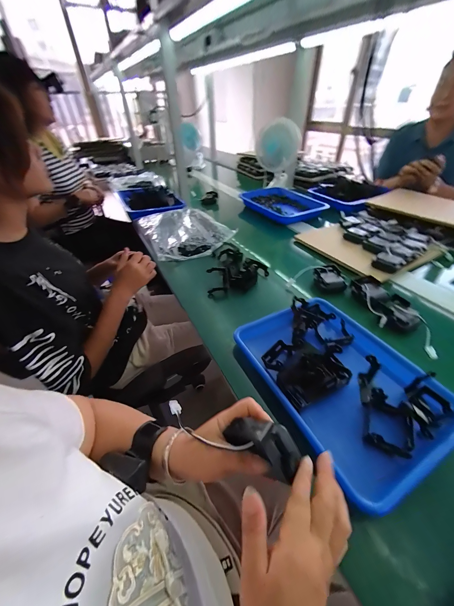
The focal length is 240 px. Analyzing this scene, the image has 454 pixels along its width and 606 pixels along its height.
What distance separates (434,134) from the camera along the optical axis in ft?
3.781

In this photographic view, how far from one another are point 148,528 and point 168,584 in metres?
0.044

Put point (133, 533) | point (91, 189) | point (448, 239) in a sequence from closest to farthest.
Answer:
point (133, 533)
point (448, 239)
point (91, 189)

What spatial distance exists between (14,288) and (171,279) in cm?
33.8

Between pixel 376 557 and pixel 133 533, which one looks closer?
pixel 133 533

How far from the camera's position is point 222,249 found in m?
0.792

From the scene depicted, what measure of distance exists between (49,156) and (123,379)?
137.3cm

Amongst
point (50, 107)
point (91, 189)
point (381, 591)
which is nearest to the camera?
point (381, 591)

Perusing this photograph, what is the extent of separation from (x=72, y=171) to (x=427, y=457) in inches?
76.73

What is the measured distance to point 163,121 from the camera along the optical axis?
2080 millimetres

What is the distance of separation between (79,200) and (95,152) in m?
1.314

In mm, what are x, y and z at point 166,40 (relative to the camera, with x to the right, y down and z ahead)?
(-201, -872, 785)

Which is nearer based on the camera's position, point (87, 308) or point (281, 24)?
point (87, 308)

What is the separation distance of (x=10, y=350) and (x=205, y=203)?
104.5 cm

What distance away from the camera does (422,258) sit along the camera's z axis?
2.371 feet

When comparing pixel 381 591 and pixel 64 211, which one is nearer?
pixel 381 591

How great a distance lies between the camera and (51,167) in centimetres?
133.7

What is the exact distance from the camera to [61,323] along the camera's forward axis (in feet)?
1.772

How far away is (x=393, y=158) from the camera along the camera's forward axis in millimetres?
1279

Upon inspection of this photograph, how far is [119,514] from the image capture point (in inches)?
8.49

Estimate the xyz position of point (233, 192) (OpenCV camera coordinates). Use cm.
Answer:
(4.6, -82.7, 177.2)

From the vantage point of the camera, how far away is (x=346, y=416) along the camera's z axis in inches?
14.63

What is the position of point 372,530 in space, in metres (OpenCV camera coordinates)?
(0.183, 0.286, 0.297)
